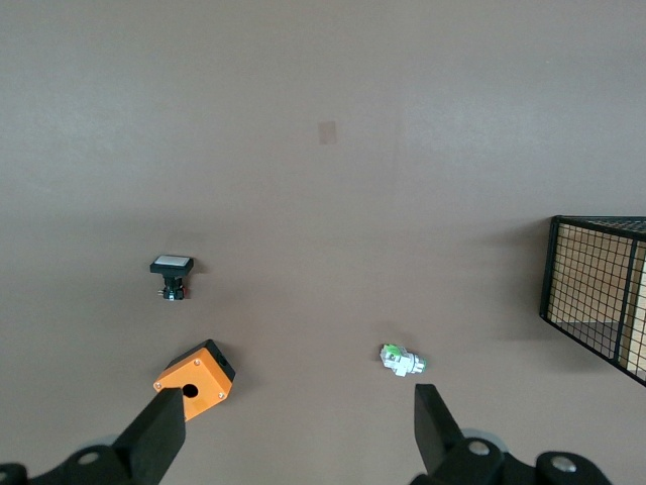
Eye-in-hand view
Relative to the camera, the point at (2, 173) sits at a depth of 53 centimeters.
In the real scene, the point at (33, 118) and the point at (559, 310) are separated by 77 centimeters, point to point.
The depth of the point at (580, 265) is 52 centimeters.
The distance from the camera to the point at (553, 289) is 57 centimeters.
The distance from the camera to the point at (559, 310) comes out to 56 centimeters.
